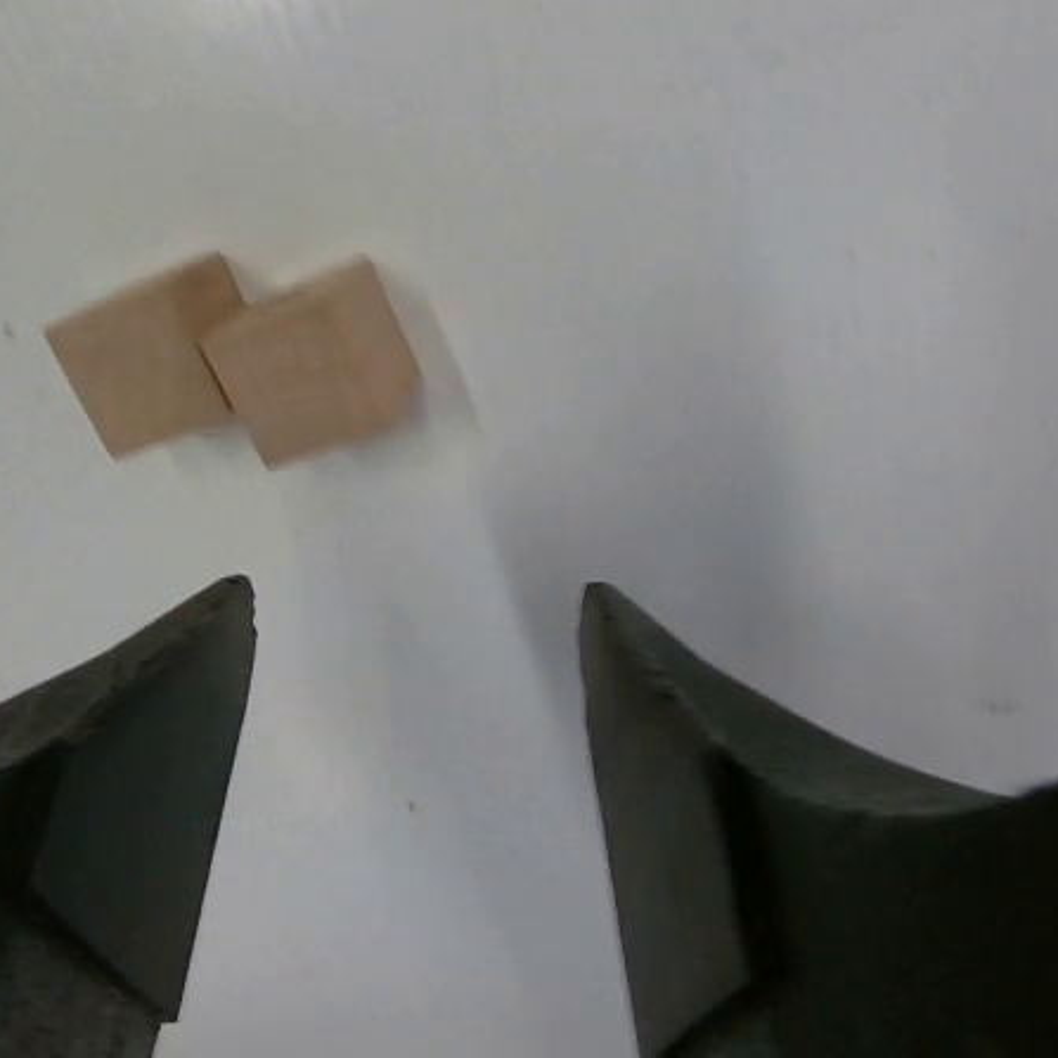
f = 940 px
the block located at x=315, y=365 measured width: 39 mm
the block located at x=315, y=365 depth from viewpoint: 178 mm
